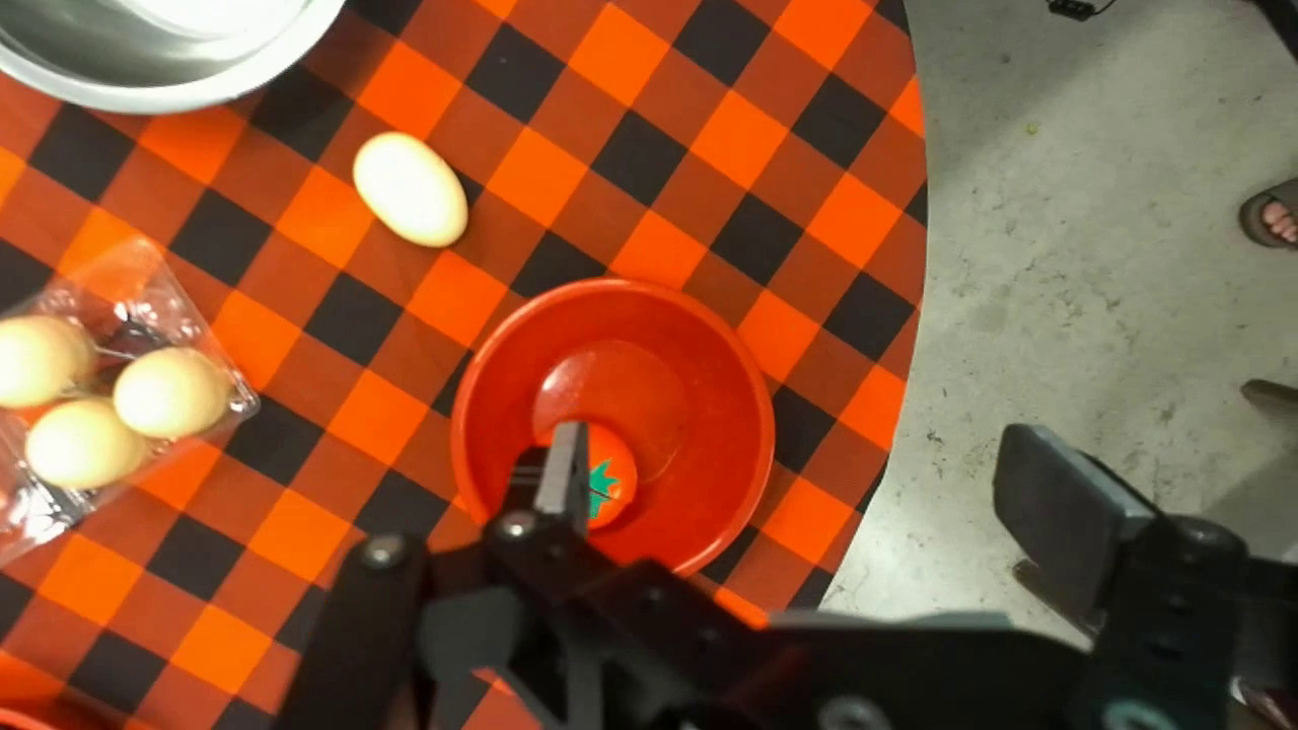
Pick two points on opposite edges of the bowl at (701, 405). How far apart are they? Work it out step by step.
Actual size ≈ 16.1 cm
Opposite edges: (463, 375), (772, 459)
Size in the image = sqrt((772 - 463)^2 + (459 - 375)^2) = 320 px
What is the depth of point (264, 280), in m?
0.405
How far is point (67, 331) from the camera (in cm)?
37.2
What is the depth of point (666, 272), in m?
0.422
